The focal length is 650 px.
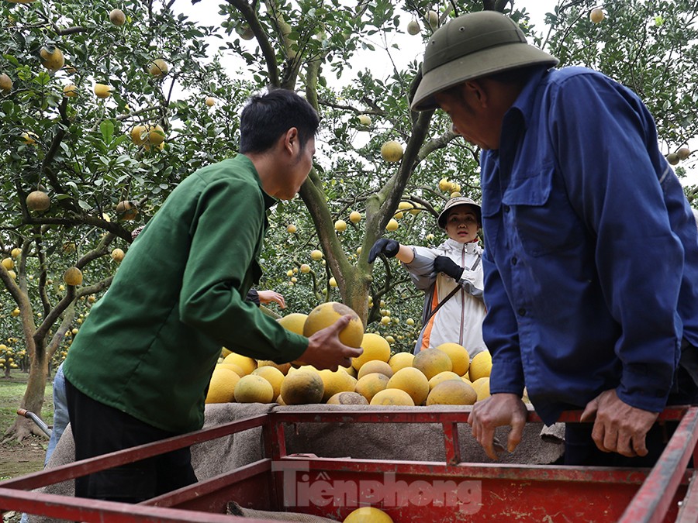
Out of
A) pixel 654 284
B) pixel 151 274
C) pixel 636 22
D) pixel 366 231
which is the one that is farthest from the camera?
pixel 636 22

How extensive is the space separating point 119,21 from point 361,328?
4.28 metres

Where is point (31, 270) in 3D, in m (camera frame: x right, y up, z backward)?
(-7.15, -0.21, -14.93)

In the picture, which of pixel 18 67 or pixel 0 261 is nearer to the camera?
pixel 18 67

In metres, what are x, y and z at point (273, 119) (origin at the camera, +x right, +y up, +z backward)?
(-0.26, 0.48, -2.23)

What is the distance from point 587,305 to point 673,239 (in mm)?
252

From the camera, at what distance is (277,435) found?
2479 mm

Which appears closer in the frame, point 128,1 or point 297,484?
point 297,484

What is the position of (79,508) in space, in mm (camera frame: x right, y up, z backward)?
(-443, -408, -1089)

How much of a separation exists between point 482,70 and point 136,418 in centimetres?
144

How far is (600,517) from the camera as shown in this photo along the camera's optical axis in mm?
1768

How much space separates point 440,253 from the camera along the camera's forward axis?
181 inches

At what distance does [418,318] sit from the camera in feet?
50.0

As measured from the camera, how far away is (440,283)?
15.1 ft

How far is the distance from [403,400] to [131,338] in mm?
1353

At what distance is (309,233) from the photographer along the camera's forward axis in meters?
11.4

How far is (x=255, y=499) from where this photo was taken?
2335mm

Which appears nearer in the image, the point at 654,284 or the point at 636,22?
the point at 654,284

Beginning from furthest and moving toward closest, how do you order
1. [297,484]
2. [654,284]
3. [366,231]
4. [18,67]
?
[366,231] > [18,67] > [297,484] > [654,284]

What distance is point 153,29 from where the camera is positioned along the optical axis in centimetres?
538

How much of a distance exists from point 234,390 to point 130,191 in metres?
2.42

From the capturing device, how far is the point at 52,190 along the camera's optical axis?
5060mm

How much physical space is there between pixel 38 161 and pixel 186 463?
133 inches
